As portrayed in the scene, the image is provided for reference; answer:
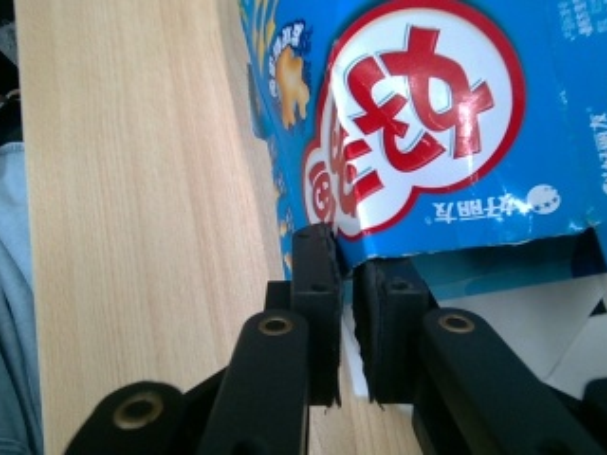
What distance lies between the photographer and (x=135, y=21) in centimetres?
20.2

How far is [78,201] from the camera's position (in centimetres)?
18.9

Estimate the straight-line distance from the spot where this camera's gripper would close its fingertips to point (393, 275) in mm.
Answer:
32

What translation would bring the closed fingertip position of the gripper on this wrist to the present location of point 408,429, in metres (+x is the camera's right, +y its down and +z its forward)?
(0.027, 0.060, 0.027)

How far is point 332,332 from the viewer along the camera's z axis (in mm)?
78

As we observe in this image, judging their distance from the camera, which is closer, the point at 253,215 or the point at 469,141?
the point at 469,141

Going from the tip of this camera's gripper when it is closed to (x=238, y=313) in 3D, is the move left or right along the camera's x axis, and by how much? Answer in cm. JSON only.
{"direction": "left", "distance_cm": 3.5}

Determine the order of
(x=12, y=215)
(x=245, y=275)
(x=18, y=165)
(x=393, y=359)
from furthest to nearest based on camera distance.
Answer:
(x=18, y=165)
(x=12, y=215)
(x=245, y=275)
(x=393, y=359)

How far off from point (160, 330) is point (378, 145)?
12.4 cm

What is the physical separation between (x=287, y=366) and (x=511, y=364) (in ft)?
0.110

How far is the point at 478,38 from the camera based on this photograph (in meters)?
0.088

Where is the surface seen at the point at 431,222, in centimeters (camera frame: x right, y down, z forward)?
(2.7, -0.1, 8.7)

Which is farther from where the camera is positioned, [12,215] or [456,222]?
[12,215]

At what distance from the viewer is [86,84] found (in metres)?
0.201

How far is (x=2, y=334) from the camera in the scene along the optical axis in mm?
215

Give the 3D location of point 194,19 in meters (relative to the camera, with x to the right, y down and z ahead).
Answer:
(-0.051, -0.098, 0.194)

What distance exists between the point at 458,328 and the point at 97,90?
0.199 meters

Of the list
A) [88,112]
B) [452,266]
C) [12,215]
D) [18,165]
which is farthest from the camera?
[18,165]

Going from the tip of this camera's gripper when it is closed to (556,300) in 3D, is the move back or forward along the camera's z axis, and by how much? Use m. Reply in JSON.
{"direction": "forward", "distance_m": 0.022}

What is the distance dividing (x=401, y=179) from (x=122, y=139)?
0.150 m

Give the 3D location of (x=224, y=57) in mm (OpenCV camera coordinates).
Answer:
(-35, -77, 186)

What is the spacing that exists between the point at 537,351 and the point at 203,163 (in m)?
0.145

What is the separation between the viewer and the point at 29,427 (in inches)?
7.99

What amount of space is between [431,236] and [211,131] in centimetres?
12.3

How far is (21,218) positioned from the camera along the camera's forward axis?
23.4cm

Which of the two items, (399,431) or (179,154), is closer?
(399,431)

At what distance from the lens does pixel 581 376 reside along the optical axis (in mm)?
131
